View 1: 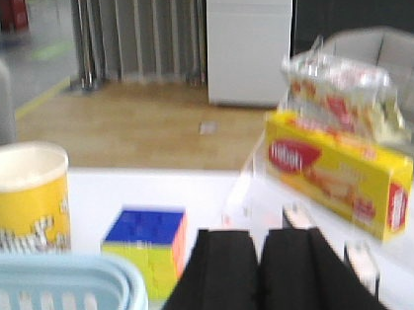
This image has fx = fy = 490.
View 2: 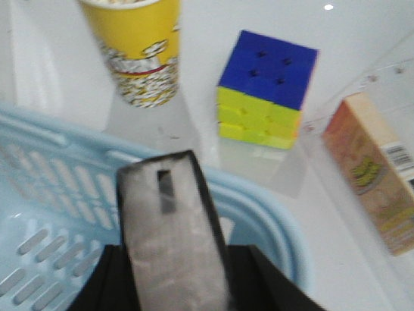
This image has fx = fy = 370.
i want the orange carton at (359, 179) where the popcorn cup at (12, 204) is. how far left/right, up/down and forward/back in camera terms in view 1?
Left by 38.5 cm, down by 3.4 cm, forward by 5.4 cm
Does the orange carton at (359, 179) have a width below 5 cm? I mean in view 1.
No
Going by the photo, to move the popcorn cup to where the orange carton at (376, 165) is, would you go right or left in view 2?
Right
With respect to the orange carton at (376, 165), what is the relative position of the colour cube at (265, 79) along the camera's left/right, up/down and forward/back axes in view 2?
Left by 10.3 cm, up by 8.9 cm, forward by 2.2 cm
